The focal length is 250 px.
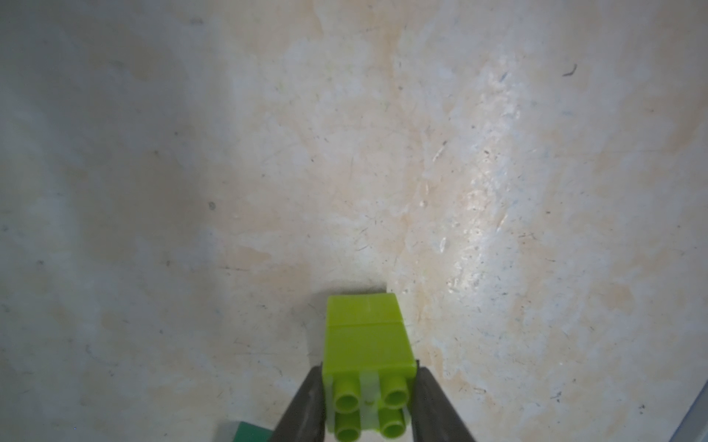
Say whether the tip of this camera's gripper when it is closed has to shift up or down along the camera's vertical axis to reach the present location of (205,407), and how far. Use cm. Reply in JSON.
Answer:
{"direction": "down", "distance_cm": 4.0}

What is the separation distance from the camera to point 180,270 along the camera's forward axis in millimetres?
110

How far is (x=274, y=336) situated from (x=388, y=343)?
0.213 feet

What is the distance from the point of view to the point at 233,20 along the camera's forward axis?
8.1 cm

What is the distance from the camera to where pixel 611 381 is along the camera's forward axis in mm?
148

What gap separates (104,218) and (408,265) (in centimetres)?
12.8

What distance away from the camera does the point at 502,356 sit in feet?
0.450

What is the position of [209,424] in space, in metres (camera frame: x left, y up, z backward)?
(0.089, -0.102, -0.142)

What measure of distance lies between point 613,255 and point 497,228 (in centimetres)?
6.2

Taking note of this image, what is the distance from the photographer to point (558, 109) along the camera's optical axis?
0.096m

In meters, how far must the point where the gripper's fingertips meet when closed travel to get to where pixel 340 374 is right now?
0.017

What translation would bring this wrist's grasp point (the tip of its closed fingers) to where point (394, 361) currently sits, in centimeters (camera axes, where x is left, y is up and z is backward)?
(-1.1, 1.0, 1.2)

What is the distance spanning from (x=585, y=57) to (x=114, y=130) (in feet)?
0.569

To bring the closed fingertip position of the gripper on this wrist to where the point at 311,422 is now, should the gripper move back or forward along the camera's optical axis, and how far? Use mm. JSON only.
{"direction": "back", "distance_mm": 28}

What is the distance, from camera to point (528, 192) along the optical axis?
10.7 centimetres

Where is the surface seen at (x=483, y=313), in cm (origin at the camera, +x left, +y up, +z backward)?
(-6.2, -3.8, -12.7)

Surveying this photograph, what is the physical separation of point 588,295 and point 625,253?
25 millimetres

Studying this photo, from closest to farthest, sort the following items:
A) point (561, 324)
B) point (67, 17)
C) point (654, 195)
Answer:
point (67, 17)
point (654, 195)
point (561, 324)

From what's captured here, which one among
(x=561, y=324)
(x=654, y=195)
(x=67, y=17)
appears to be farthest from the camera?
(x=561, y=324)

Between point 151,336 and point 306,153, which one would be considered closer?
point 306,153

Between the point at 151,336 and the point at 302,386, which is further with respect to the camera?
the point at 151,336

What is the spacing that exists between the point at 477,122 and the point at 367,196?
5.0cm

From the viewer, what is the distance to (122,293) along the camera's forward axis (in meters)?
0.112

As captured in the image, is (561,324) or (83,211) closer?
(83,211)

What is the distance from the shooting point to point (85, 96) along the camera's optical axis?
3.39 inches

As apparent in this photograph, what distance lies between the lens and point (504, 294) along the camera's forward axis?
0.405 ft

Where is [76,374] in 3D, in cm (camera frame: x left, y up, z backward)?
(14.5, -6.6, -12.5)
